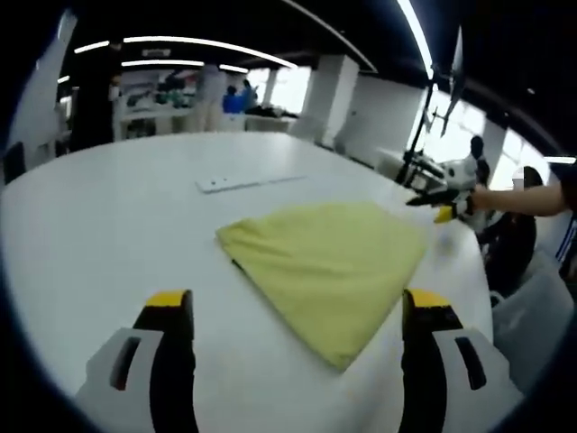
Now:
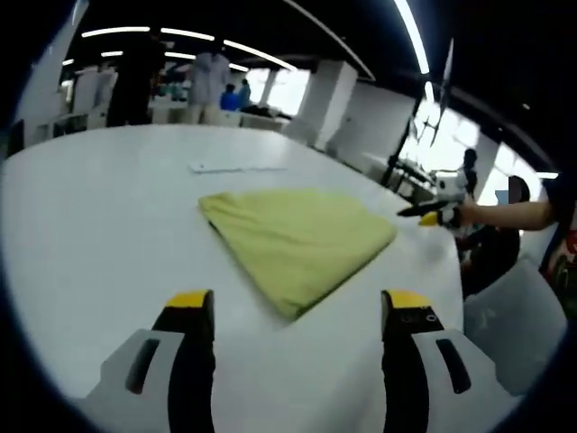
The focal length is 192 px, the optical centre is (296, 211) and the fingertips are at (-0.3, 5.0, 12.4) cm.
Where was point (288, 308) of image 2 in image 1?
[341, 361]
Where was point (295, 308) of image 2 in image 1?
[346, 359]
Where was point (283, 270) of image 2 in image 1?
[328, 315]
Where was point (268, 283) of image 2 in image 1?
[316, 336]
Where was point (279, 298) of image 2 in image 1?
[332, 352]
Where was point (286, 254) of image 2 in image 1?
[327, 294]
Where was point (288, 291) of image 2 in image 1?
[340, 344]
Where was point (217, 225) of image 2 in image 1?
[242, 263]
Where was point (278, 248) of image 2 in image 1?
[315, 286]
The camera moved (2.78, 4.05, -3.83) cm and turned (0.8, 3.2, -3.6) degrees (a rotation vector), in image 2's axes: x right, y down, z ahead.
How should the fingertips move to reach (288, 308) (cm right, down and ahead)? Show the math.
Same point in image 1: (341, 361)
Lens distortion: too large to triangulate
Estimated depth ≈ 16.1 cm
Right of the camera ≈ -0.7 cm
Down from the camera ≈ 8.9 cm
From the fingertips = (right, down, depth) − fingertips = (-0.7, 8.9, 16.1) − (-0.3, 5.0, 12.4) = (-0.4, 3.9, 3.7) cm
Would closing now pinch that exact spot? no
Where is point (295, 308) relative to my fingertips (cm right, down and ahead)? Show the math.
Same point in image 1: (346, 359)
Lens distortion: too large to triangulate
Estimated depth ≈ 16.2 cm
Right of the camera ≈ -0.1 cm
Down from the camera ≈ 8.9 cm
From the fingertips = (right, down, depth) − fingertips = (-0.1, 8.9, 16.2) − (-0.3, 5.0, 12.4) = (0.2, 3.9, 3.8) cm
Would closing now pinch that exact spot? no
